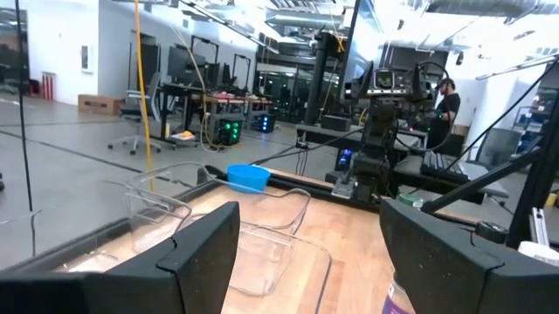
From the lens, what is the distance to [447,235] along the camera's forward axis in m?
0.073

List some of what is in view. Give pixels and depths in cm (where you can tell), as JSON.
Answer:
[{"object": "empty containers", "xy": [261, 235]}, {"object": "blue lid", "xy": [247, 178], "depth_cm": 72.2}]

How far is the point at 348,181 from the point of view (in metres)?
0.879

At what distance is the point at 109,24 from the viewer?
16.833 ft

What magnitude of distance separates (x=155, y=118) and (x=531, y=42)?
5.810m

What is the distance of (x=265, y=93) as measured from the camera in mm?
5446

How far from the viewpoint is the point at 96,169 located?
2951mm

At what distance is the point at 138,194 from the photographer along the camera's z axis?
1.252ft

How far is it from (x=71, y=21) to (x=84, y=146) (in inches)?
117.09

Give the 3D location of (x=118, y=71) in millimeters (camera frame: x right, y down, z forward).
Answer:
(-3150, -1714, 5409)

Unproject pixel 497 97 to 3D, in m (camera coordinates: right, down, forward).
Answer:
(3.562, -1.037, 4.627)

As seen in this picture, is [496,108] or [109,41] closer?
[496,108]

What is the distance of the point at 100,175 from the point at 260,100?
310.3 centimetres

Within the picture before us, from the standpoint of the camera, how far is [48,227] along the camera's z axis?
1.835 meters

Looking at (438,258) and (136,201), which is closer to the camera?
(438,258)

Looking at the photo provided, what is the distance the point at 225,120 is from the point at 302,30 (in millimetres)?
2281

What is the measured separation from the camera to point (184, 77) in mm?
4266

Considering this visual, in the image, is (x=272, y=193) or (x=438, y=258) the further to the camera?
(x=272, y=193)
